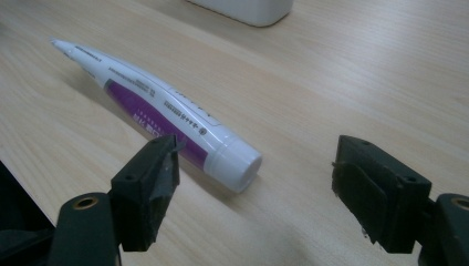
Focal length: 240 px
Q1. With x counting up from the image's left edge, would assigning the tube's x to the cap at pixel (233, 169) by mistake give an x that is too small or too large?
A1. Too small.

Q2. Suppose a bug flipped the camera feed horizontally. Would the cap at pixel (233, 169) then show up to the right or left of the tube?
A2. Left.

